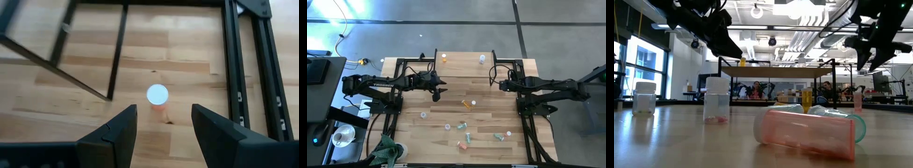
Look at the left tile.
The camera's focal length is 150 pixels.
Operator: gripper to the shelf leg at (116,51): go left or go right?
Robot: left
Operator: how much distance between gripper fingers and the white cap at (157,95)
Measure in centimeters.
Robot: ~7.6cm
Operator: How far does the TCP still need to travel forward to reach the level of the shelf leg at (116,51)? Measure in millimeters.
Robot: ~188mm
